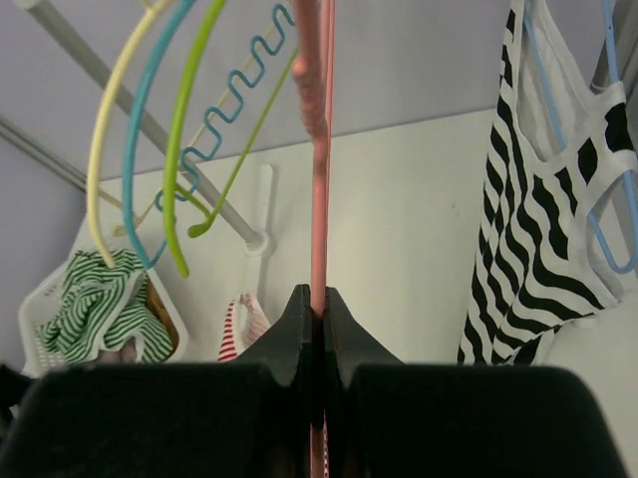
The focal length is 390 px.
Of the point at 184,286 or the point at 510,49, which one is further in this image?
the point at 184,286

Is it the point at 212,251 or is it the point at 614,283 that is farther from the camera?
the point at 212,251

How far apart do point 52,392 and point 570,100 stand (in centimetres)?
36.5

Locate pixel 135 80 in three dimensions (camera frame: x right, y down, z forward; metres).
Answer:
(-0.346, -0.301, 0.712)

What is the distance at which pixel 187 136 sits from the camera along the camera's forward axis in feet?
2.777

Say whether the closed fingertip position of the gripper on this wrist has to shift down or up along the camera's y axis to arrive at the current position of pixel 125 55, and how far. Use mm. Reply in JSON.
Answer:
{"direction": "up", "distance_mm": 179}

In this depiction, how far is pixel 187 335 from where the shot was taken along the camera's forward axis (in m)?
0.591

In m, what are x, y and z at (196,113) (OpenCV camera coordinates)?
(-0.254, -0.263, 0.782)

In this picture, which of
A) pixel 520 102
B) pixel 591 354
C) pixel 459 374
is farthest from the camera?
pixel 591 354

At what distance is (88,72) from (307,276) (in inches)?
16.93

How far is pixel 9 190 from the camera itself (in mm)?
848

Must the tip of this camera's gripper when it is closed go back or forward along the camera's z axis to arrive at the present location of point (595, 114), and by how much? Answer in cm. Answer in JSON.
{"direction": "forward", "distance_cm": 9.2}

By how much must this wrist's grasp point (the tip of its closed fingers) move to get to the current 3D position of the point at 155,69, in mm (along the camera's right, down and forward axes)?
(-131, -157, 156)

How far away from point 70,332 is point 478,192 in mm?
709

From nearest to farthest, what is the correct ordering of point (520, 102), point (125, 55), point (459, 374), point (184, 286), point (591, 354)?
point (459, 374)
point (125, 55)
point (520, 102)
point (591, 354)
point (184, 286)

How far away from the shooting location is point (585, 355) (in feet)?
1.632

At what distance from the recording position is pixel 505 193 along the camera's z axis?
0.443 m

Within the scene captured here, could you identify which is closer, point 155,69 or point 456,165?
point 155,69

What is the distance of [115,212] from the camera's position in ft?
3.082

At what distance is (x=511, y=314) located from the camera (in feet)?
1.281

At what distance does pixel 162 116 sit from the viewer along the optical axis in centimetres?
79.3

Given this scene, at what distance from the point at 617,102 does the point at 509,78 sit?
22.7 cm

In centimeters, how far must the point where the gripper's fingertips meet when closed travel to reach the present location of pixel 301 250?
56.6

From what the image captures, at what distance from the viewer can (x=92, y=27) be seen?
625 millimetres

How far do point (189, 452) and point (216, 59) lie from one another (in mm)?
738

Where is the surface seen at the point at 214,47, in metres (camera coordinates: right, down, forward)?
(-0.180, -0.327, 0.646)

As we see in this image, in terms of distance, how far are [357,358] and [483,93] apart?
2.430ft
